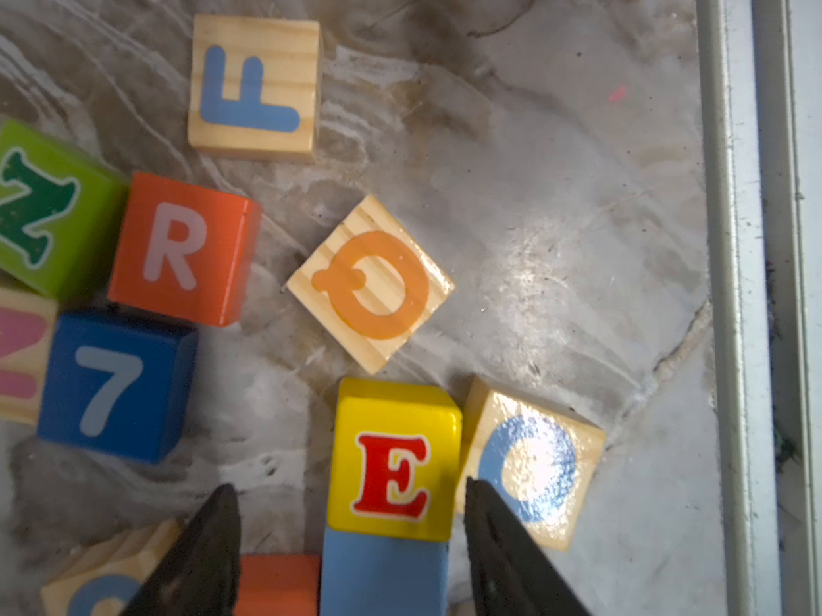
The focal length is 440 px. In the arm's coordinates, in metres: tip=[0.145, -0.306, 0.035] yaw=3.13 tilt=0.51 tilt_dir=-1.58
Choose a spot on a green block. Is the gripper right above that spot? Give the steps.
Green block: at (38, 218)
Spot straight below the gripper: (358, 494)
Gap right in the image ≈ -0.072 m
Gap up in the image ≈ 0.059 m
Image right, in the arm's axes = (cos(yaw), sin(yaw)) = (cos(3.13), sin(3.13)) = (-1.000, 0.012)
Image up, in the arm's axes = (-sin(yaw), cos(yaw)) = (-0.012, -1.000)
Move = gap right * image right + gap up * image up = -0.072 * (-1.000, 0.012) + 0.059 * (-0.012, -1.000) = (0.071, -0.060) m
Goal = tip + move = (0.145, -0.306) + (0.071, -0.060) = (0.216, -0.366) m
Distance to move = sqrt(0.071^2 + (-0.060)^2) = 0.093 m
Lined up (within 0.02 m)? 0.093 >= 0.02, so no
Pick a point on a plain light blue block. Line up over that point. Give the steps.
Plain light blue block: at (385, 577)
Spot straight below the gripper: (358, 494)
Gap right in the image ≈ 0.006 m
Gap up in the image ≈ -0.020 m
Image right, in the arm's axes = (cos(yaw), sin(yaw)) = (cos(3.13), sin(3.13)) = (-1.000, 0.012)
Image up, in the arm's axes = (-sin(yaw), cos(yaw)) = (-0.012, -1.000)
Move = gap right * image right + gap up * image up = 0.006 * (-1.000, 0.012) + (-0.020) * (-0.012, -1.000) = (-0.006, 0.020) m
Goal = tip + move = (0.145, -0.306) + (-0.006, 0.020) = (0.139, -0.286) m
Distance to move = sqrt((-0.006)^2 + 0.020^2) = 0.021 m
Lined up before the move (within 0.02 m)? 0.021 >= 0.02, so no
